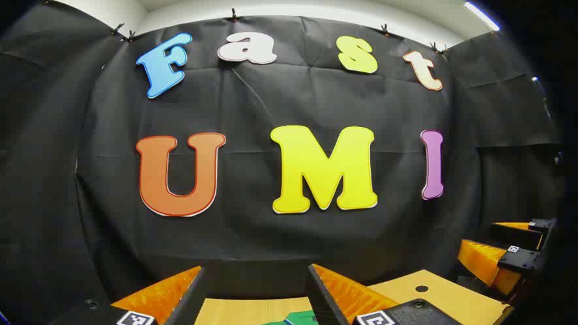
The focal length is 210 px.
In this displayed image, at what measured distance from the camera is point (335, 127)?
672mm

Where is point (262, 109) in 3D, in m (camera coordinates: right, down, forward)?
(-0.083, -0.202, 0.665)

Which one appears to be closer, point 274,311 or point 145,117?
point 274,311

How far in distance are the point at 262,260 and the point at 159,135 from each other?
582mm

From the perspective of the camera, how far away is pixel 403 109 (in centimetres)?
72.6

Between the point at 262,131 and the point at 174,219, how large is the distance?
417mm

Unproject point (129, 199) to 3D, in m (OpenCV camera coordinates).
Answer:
(-0.519, 0.125, 0.526)

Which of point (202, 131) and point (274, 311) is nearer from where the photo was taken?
point (274, 311)

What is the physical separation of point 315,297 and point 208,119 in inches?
26.29

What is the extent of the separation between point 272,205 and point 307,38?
792 millimetres

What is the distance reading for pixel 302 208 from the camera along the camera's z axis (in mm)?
608

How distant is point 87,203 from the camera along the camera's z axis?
455 millimetres

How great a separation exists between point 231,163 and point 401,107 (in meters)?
0.69

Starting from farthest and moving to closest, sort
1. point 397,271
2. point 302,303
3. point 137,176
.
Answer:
1. point 397,271
2. point 137,176
3. point 302,303

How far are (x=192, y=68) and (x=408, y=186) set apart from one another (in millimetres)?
944

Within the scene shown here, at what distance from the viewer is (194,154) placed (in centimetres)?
61.3

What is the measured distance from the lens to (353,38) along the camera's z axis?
0.76 m

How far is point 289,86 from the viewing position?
69.4 centimetres

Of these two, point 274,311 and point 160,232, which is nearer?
point 274,311

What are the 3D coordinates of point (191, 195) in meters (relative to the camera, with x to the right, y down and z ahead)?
(-0.296, 0.109, 0.577)

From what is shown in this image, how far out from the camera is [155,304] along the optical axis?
6.5 centimetres

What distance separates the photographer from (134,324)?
1.51 inches

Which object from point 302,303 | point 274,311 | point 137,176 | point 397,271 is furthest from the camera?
point 397,271
